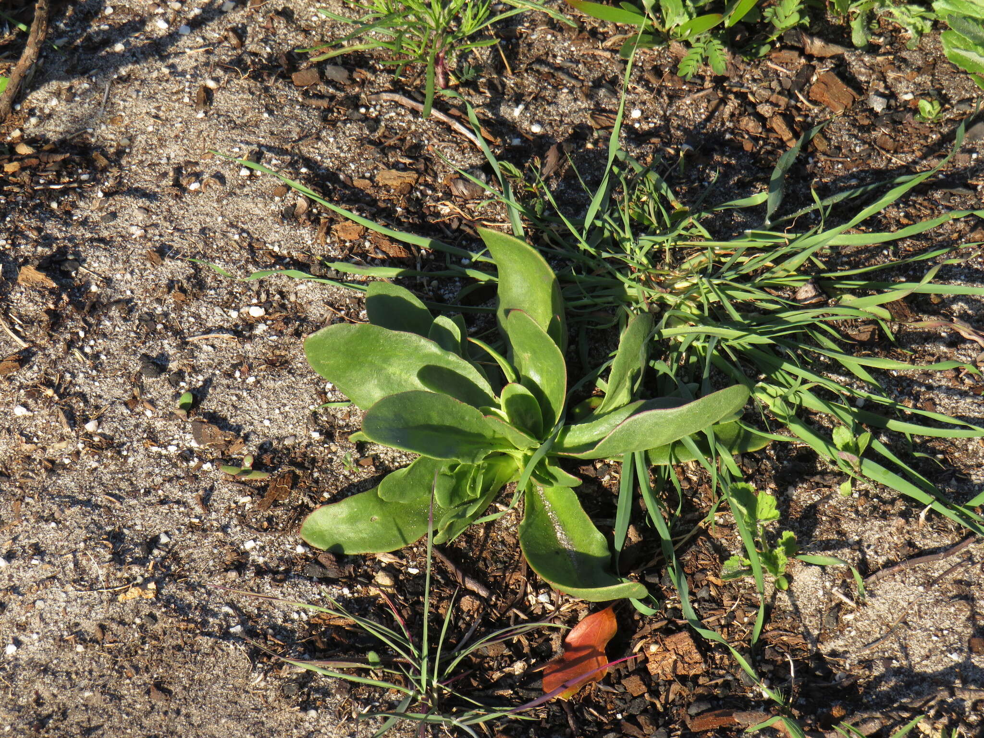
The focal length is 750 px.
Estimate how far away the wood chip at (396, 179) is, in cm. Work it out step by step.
Edges: (375, 177), (417, 180)
Physical size ≈ 14.0 cm
Size in pixels = √((417 - 375)² + (180 - 177)²) = 42 px
Depth = focal length · physical size / size in pixels = 750 · 14.0 / 42 = 250.0 cm
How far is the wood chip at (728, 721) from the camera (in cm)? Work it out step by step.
Edges: (685, 722), (771, 716)
Physical size ≈ 19.2 cm
Size in pixels = √((771 - 685)² + (722 - 716)²) = 86 px
Depth = focal length · physical size / size in pixels = 750 · 19.2 / 86 = 167.4 cm
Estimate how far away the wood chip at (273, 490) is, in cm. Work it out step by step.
Edges: (291, 470), (266, 510)
Physical size ≈ 12.5 cm
Size in pixels = √((291 - 266)² + (510 - 470)²) = 47 px
Depth = focal length · physical size / size in pixels = 750 · 12.5 / 47 = 199.5 cm
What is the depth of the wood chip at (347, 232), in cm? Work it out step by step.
Edges: (333, 229), (365, 229)
Physical size ≈ 10.2 cm
Size in pixels = 365 - 333 = 32 px
Depth = focal length · physical size / size in pixels = 750 · 10.2 / 32 = 239.1 cm
